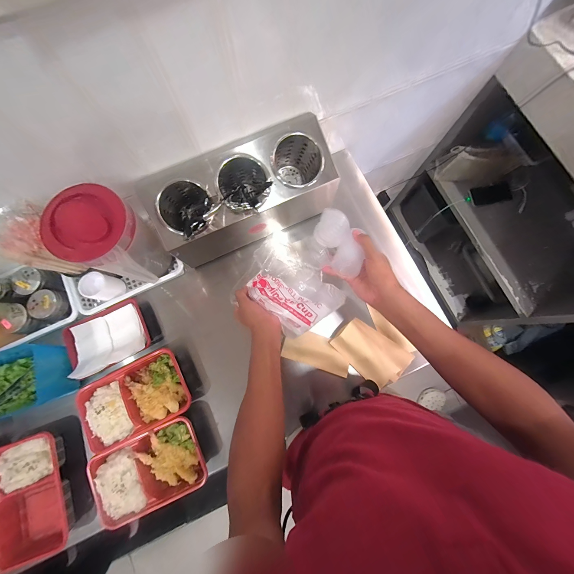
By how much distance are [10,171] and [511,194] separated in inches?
56.65

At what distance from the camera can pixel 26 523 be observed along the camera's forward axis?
0.510 m

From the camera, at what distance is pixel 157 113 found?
0.384m

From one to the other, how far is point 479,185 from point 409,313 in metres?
0.980

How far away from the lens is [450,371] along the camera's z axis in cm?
34.8

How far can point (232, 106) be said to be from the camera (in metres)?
0.433

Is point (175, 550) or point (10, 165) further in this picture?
point (175, 550)

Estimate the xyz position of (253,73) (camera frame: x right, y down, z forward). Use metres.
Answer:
(-0.056, -0.359, 0.409)

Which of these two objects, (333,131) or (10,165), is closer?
(10,165)

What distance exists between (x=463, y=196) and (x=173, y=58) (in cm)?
105.7

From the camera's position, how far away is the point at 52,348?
0.508 meters

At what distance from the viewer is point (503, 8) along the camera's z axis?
477 mm

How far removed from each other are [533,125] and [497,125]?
31.0 centimetres

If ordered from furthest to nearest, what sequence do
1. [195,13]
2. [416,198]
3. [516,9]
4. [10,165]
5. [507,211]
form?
[416,198]
[507,211]
[516,9]
[10,165]
[195,13]

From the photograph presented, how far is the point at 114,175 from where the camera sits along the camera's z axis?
43.9 centimetres

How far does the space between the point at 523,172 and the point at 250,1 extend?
111.2cm

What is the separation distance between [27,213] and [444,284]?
1512mm

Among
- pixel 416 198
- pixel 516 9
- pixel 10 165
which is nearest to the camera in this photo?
pixel 10 165

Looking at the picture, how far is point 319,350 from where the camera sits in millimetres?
557

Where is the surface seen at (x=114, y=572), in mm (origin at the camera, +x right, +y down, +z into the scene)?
(-755, 1249, 1060)

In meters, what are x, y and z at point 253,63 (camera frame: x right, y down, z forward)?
(-0.054, -0.364, 0.396)

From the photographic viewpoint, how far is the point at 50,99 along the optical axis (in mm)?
316

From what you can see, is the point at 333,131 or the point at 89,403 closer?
the point at 89,403
